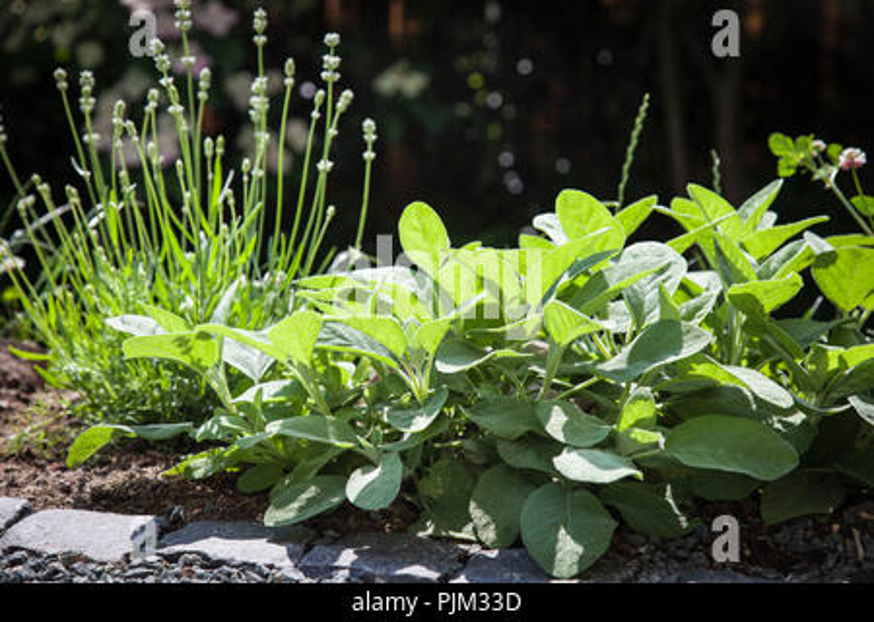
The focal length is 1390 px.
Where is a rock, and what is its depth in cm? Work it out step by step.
Location: (383, 558)
Edges: (302, 560), (465, 552)
Size in the image = √((465 - 302)² + (560 - 552)²) = 163 px
Physical size ≈ 9.6 cm
Distance = focal length · physical size / size in the image = 1390 · 9.6 / 163 = 81.9 cm
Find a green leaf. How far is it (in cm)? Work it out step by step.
Location: (733, 448)
Edges: (669, 436), (797, 459)
Size in the image = √((797 - 669)² + (459 - 436)²) = 130 px
Physical size ≈ 7.6 cm
Distance = focal length · physical size / size in the image = 1390 · 7.6 / 130 = 81.3 cm
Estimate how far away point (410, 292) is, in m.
0.909
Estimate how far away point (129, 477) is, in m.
0.947
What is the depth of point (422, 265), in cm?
91.7
